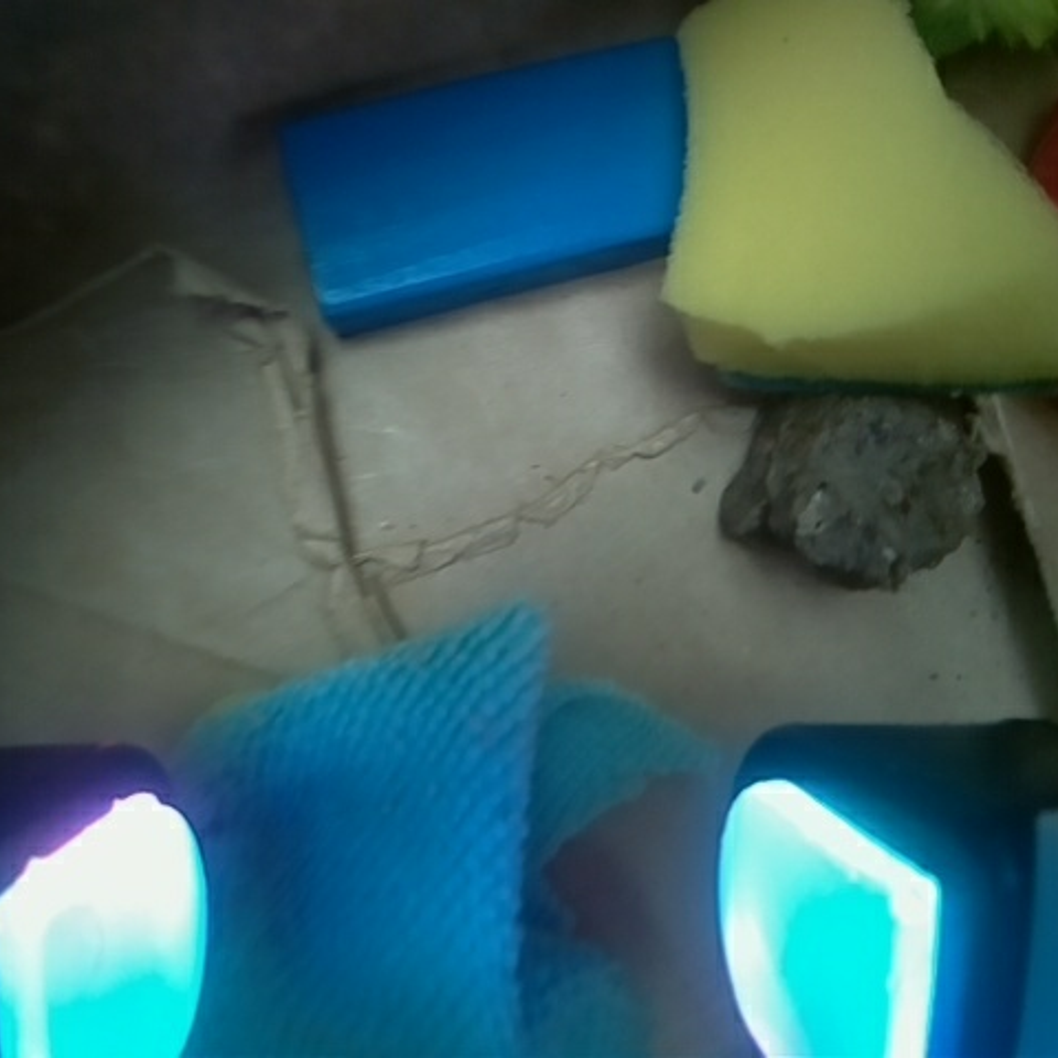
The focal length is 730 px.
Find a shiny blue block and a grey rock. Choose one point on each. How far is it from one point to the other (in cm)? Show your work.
Shiny blue block: pixel (483, 175), depth ≈ 10.6 cm
Grey rock: pixel (856, 486), depth ≈ 9.6 cm
Difference in the image plane ≈ 6.8 cm
Depth difference = 10.6 - 9.6 = 1.0 cm
Total distance = √(difference in the image plane² + depth difference²) = √(6.8² + 1.0²) = 6.9 cm
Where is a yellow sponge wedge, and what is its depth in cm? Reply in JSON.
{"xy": [865, 210], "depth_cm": 7.8}
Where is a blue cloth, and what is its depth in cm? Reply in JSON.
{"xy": [402, 829], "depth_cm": 8.0}
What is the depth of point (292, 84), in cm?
11.2
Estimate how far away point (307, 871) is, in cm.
8.5
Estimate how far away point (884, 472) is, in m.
0.097
